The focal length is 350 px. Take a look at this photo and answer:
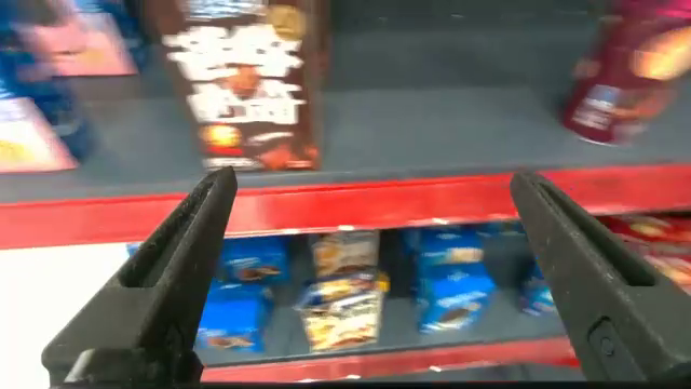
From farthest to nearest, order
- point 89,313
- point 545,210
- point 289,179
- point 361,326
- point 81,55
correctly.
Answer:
point 361,326
point 81,55
point 289,179
point 545,210
point 89,313

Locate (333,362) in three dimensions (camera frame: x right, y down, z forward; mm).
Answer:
(-16, 271, 585)

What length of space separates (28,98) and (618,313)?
34.8cm

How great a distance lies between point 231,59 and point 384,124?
0.159 m

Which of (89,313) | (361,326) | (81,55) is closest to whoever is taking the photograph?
(89,313)

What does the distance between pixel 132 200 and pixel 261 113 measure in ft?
0.408

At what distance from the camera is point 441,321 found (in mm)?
581

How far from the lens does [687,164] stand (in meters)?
0.301

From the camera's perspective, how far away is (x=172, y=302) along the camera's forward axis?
7.9 centimetres

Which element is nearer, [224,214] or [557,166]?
[224,214]

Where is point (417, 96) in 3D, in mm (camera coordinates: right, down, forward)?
(77, -105, 364)

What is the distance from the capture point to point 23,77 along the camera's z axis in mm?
249

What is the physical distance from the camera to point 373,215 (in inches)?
11.23

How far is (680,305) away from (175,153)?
31.9 cm

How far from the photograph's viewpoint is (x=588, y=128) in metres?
0.307

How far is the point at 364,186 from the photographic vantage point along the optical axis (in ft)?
0.901

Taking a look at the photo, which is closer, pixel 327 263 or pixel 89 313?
pixel 89 313

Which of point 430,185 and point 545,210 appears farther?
point 430,185

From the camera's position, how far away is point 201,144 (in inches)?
10.32

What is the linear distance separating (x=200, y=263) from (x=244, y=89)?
0.160m

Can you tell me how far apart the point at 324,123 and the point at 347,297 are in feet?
0.864

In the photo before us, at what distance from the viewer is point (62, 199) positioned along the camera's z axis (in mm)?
269

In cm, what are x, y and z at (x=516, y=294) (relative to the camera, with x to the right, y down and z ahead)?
(33.0, 18.1, 66.6)
